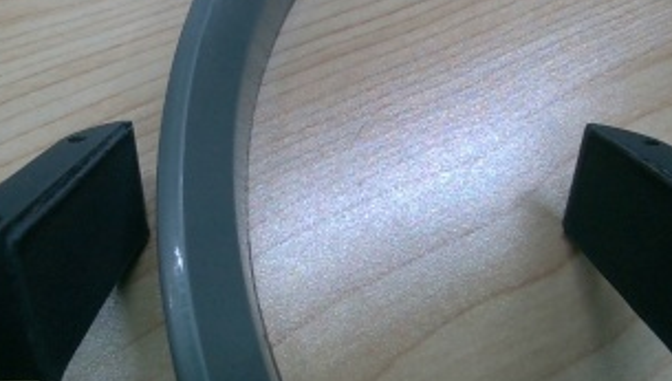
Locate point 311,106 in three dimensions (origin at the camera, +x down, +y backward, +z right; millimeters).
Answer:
(-19, -108, -6)

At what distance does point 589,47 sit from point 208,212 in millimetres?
101

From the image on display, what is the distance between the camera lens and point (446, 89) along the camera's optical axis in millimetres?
111

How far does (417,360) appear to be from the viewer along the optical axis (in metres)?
0.091

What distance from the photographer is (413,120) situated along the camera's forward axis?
0.108 m

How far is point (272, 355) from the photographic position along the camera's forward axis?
0.090 metres

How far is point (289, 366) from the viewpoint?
0.089 meters

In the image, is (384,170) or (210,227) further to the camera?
(384,170)

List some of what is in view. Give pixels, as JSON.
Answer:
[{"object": "ring", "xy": [203, 227]}]

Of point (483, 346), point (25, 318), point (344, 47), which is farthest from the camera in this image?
point (344, 47)

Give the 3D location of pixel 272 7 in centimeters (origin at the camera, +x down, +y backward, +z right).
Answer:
(-4.0, -10.2, -1.4)

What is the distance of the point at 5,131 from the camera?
0.102 m

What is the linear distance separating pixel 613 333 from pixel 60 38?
13.7 cm

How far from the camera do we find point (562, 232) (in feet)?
0.329

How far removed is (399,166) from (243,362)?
0.053 m

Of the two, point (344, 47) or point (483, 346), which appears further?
point (344, 47)

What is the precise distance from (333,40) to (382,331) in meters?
0.067

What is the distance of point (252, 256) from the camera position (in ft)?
0.314
